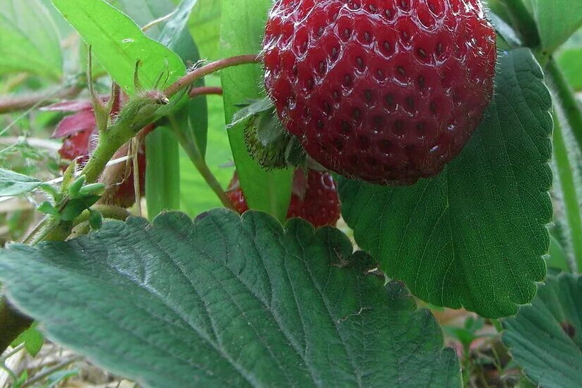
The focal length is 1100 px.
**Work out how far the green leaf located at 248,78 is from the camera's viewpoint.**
156 mm

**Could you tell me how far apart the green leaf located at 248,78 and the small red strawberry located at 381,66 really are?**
25 mm

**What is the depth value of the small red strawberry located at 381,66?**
140 mm

